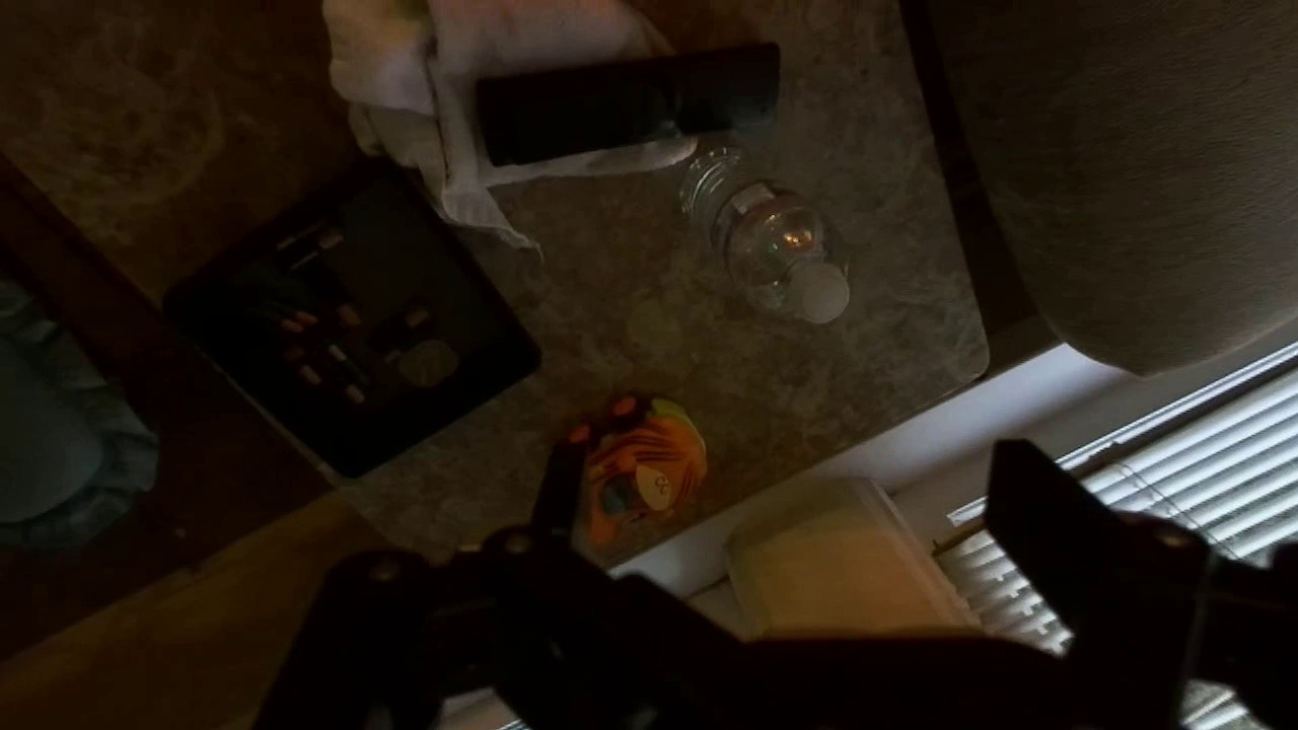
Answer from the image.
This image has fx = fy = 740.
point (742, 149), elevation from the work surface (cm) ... 0.0
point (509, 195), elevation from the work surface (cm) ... 0.0
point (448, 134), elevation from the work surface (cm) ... 5.7
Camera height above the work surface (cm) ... 50.6
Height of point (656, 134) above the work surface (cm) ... 2.9
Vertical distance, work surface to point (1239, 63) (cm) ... 15.1
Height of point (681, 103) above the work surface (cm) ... 3.0
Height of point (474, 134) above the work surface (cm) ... 4.3
